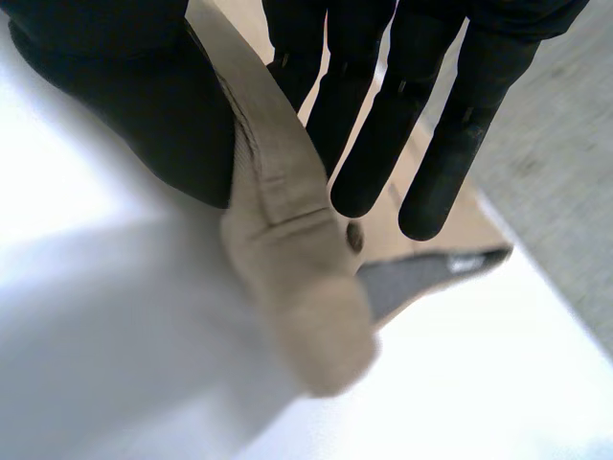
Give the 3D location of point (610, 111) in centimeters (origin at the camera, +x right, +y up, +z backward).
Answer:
(38.1, 14.3, -46.3)

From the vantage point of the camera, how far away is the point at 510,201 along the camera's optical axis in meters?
0.548

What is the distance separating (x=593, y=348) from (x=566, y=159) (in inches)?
9.67

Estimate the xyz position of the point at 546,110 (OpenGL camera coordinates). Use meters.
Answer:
(0.328, 0.156, -0.503)

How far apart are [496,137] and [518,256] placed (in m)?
0.175

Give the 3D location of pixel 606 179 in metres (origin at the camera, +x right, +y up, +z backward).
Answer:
(0.386, 0.060, -0.475)

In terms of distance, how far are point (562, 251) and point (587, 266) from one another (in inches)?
1.34

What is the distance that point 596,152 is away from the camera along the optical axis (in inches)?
18.80

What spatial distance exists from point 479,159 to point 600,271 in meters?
0.217

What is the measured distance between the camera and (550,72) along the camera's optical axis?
19.49 inches

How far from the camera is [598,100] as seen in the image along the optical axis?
1.539 feet

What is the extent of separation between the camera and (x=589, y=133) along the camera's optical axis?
479 millimetres

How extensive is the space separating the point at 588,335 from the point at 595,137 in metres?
0.259

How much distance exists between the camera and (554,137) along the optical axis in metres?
0.503

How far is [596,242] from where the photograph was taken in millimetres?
491

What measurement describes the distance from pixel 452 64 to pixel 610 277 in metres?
0.366

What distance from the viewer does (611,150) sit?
0.468m

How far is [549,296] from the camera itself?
0.487 metres
